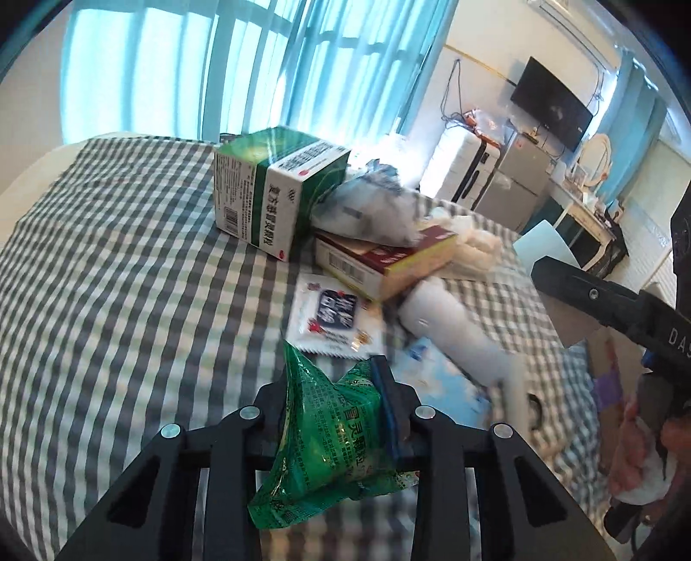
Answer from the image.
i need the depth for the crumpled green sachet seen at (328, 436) About 7.5 cm
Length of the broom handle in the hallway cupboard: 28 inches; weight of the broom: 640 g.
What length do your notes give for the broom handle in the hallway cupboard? The broom handle is listed as 28 inches long.
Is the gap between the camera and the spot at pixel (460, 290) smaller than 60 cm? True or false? True
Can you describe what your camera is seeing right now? My gripper is holding a crumpled green packet over a black-and-white checked cloth with boxes, packets and other small items on it, in a room with blue-green curtains and a wall-mounted screen.
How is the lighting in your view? It's bright towards the back, where daylight glows through the curtains, and dimmer up close.
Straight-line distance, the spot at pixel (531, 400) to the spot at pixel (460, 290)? About 13.8 cm
